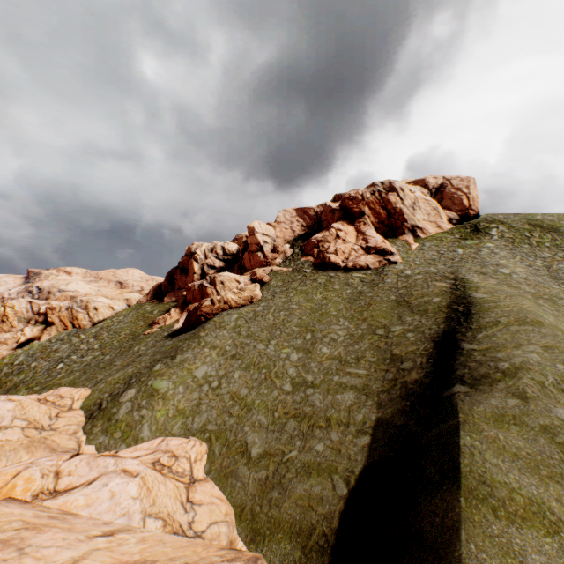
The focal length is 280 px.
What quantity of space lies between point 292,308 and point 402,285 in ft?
45.2

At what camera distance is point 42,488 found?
1307 centimetres

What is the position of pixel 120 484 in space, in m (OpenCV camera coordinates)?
(-7.60, 9.51, 13.26)

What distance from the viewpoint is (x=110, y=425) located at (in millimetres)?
22203

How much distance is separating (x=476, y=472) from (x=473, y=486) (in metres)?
0.54

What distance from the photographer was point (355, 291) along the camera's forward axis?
3619cm

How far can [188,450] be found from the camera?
18812 millimetres

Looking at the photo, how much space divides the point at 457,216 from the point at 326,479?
51.6 meters

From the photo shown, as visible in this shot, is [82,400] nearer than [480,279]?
Yes

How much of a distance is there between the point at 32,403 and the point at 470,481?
29.8 m

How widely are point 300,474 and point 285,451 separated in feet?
6.78

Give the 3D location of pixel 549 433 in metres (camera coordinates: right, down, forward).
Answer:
(10.29, 5.82, 10.85)

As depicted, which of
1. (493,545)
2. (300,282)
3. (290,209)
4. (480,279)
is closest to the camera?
(493,545)

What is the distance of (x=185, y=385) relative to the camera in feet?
82.4

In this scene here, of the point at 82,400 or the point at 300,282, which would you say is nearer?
the point at 82,400

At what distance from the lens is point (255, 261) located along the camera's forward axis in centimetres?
5144

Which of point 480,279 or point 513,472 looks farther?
point 480,279

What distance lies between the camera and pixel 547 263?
34.7 meters

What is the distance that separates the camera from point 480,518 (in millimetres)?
8766

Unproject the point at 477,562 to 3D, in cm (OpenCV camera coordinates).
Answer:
(546, 786, 789)

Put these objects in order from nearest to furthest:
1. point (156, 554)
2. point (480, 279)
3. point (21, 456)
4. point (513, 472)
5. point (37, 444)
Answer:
point (156, 554), point (513, 472), point (21, 456), point (37, 444), point (480, 279)

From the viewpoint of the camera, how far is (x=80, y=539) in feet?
28.7

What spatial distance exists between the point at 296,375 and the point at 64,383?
99.6ft
